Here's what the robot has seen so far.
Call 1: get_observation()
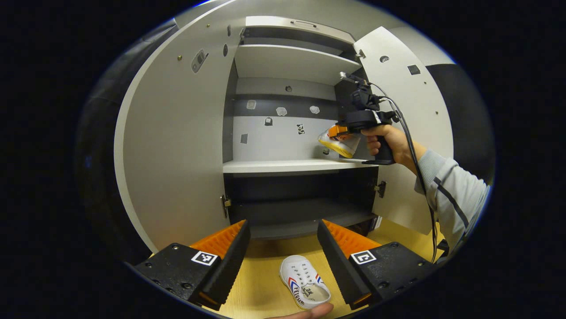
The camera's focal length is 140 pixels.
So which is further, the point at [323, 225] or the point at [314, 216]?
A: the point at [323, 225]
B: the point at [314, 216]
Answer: B
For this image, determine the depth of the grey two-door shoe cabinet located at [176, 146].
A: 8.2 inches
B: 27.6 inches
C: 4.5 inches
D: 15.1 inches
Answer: C
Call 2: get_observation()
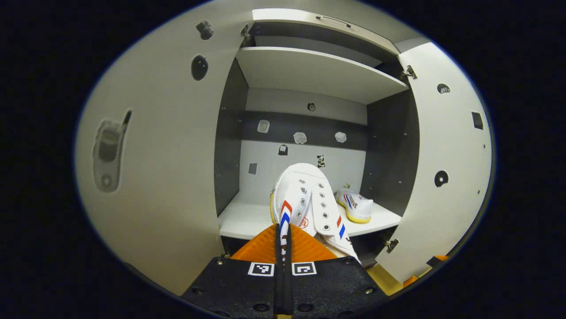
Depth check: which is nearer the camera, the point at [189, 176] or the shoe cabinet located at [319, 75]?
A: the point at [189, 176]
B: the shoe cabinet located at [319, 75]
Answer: A
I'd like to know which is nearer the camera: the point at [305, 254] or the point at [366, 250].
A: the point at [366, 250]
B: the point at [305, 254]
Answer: B
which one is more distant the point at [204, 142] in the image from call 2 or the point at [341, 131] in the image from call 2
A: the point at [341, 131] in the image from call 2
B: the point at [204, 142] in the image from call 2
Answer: A
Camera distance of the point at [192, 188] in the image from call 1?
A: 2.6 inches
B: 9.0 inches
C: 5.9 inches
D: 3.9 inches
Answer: C
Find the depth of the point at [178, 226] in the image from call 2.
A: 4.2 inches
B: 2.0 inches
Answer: A
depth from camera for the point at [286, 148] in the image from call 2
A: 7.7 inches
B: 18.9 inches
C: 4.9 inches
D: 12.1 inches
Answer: B
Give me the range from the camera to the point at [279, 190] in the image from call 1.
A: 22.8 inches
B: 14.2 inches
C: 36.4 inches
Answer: A
